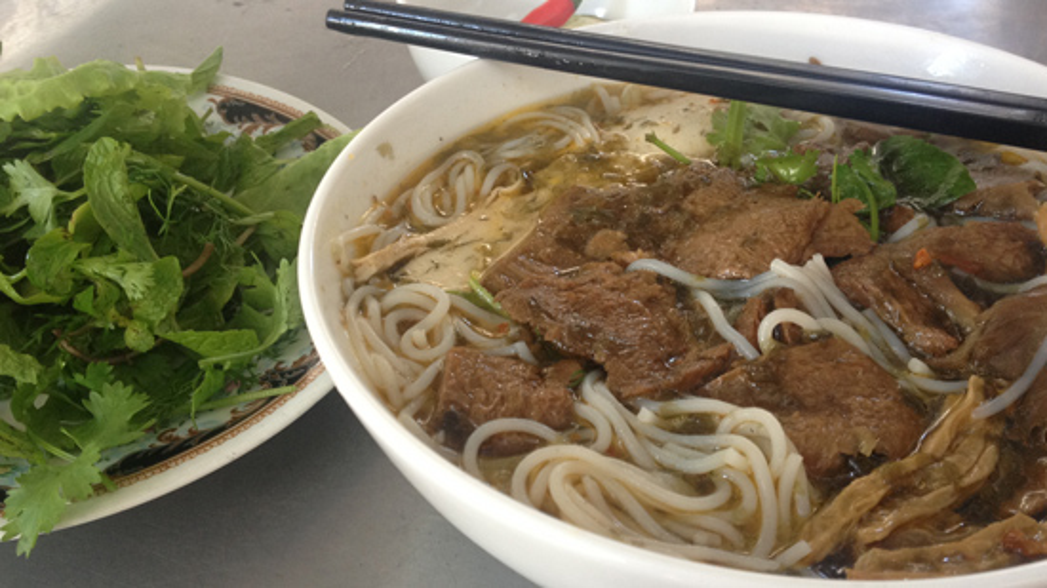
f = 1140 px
Judge whether pixel column 589, row 314 lies more than 12 centimetres away from the camera.

yep

Could you estimate how far the mint leaf at pixel column 922, row 172 is from the camera in centimetres? No need to be exact. Say it as you would aloud.

twenty-six centimetres

For the basil leaf at pixel column 115, row 198 and pixel column 977, row 453, which is farther from the camera?

the basil leaf at pixel column 115, row 198

If I'm looking through this camera, how far away is pixel column 187, row 453 in centimetres? No need to be exact. Say it as you would aloud.

twenty-six centimetres

Estimate the distance from the camera to pixel column 214, row 103. Measure in centimetres. No need to be exact. Say it as you would aloud.

thirty-seven centimetres

Can you estimate how far the basil leaf at pixel column 115, row 198 is from pixel column 589, row 314 in centimetres? No need to be exact. Say it as you would aloud.

thirteen centimetres

